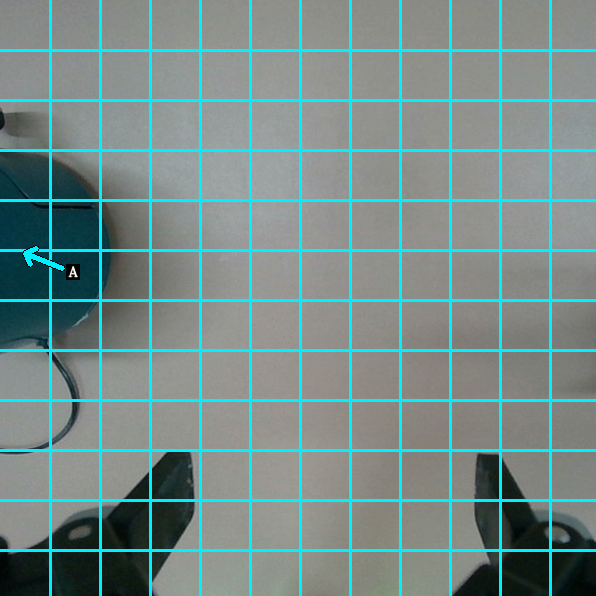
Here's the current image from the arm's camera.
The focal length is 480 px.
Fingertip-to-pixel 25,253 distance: 43.5 cm.
